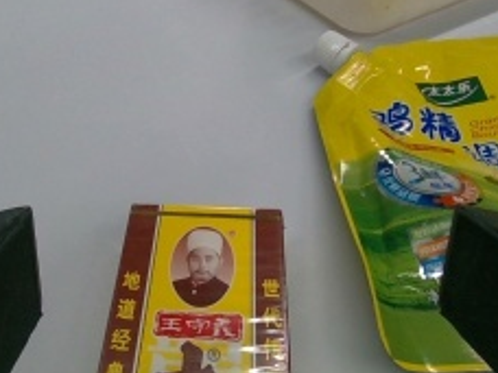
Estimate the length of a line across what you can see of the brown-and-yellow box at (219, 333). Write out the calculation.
Real size ≈ 5.7 cm
Edge pixels: (105, 333), (287, 333)
Apparent size = 287 - 105 = 182 px
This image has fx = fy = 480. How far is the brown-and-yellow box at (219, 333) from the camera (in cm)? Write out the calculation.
Depth = focal length · real size / apparent size = 480 · 5.7 / 182 = 15.0 cm
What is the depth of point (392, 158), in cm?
19.8
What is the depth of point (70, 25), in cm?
31.9
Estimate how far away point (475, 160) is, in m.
0.214
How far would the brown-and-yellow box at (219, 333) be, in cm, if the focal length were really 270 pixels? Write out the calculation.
Depth = focal length · real size / apparent size = 270 · 5.7 / 182 = 8.5 cm
